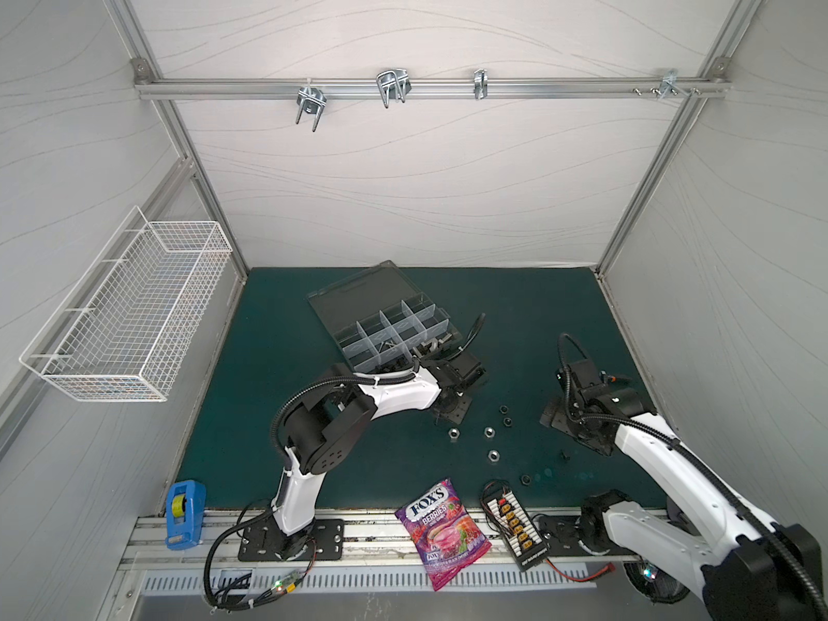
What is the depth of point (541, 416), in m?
0.786
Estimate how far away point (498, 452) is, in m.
0.859
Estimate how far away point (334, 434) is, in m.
0.499
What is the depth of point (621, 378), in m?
0.978
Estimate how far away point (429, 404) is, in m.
0.663
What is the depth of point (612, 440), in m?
0.575
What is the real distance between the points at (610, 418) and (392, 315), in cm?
66.1
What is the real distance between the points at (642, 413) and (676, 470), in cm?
9.0
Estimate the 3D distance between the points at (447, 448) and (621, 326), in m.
0.688
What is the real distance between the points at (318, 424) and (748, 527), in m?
0.515
